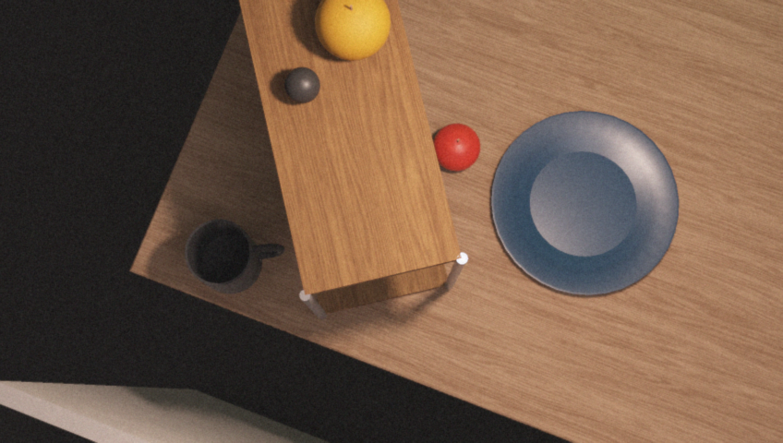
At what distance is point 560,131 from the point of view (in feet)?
4.61

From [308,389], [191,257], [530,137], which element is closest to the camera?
[191,257]

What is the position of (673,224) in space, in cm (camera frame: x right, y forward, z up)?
(37.5, 137.7, -0.4)

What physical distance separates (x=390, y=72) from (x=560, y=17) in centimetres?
39.6

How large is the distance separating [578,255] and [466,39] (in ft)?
1.11

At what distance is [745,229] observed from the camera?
139.5cm

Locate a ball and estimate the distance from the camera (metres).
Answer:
[302,85], 1.109 metres

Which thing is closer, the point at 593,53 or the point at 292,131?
the point at 292,131

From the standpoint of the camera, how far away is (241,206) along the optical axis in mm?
1402

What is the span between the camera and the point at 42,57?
2.32m

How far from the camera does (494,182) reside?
1387 millimetres

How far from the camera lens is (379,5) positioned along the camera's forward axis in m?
1.10

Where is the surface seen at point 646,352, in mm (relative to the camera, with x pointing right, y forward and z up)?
(337, 1367, -173)

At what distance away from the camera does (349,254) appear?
1.12m

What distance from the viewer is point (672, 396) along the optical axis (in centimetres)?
135.8

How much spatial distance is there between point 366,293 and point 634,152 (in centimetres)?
41.0

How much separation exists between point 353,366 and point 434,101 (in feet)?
3.02

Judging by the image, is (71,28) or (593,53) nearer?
(593,53)
